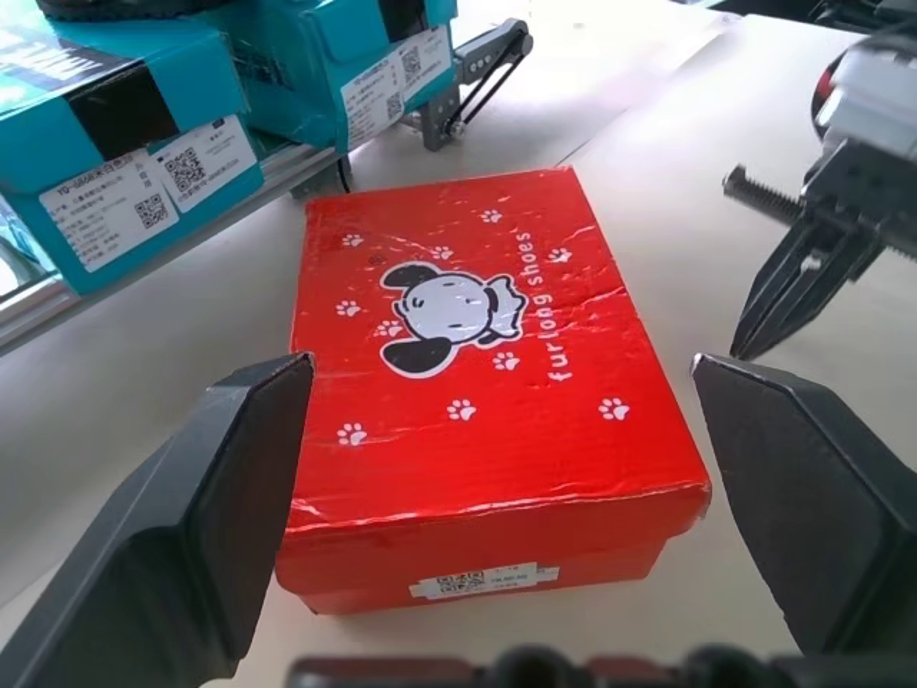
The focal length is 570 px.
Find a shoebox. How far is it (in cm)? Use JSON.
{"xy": [497, 445], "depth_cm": 20.7}
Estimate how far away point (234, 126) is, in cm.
32.0
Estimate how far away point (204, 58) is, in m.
0.29
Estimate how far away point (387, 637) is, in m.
0.24
